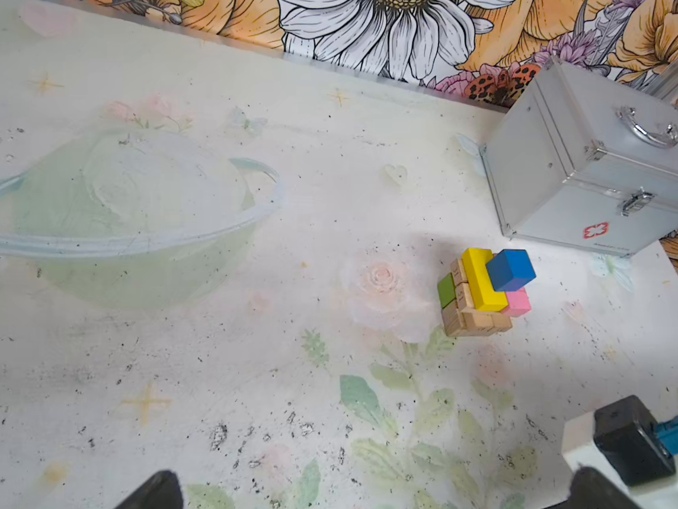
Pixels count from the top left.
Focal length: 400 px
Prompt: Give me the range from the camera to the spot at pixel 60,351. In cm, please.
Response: The spot at pixel 60,351 sits about 32.2 cm away.

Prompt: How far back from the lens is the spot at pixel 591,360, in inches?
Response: That's 18.6 in.

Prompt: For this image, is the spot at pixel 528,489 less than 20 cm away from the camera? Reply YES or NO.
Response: NO

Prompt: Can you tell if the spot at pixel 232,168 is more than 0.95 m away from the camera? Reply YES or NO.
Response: NO

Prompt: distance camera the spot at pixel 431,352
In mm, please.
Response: Roughly 412 mm.

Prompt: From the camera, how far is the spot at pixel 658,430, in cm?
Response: It's roughly 19.1 cm from the lens.

